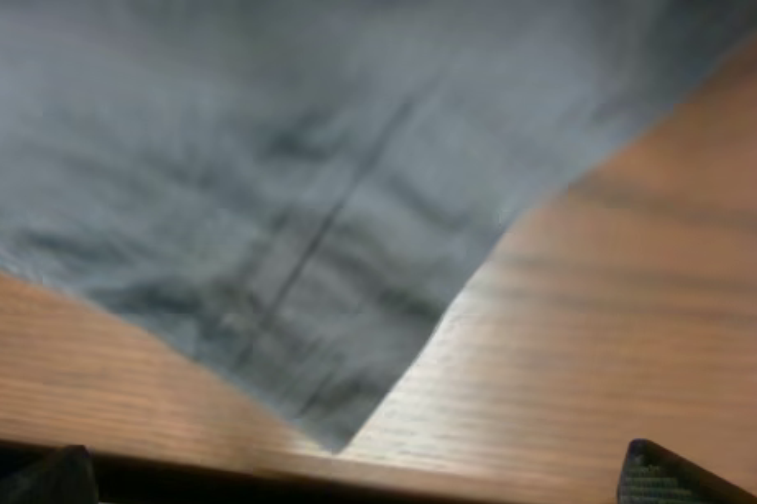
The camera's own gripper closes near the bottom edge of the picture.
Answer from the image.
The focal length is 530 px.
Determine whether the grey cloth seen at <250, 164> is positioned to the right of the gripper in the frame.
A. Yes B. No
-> B.
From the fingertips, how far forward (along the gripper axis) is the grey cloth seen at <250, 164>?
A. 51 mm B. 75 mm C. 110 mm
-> B.
